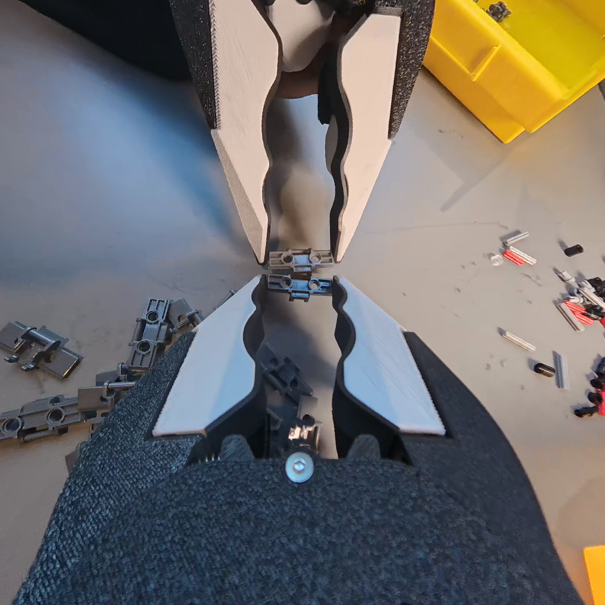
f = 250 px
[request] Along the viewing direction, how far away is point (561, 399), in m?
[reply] 0.173 m
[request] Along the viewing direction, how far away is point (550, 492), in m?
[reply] 0.155 m
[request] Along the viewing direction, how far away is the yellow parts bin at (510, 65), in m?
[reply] 0.182 m
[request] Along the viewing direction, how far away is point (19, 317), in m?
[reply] 0.129 m
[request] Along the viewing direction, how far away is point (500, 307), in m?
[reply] 0.184 m
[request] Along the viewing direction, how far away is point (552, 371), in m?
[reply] 0.169 m
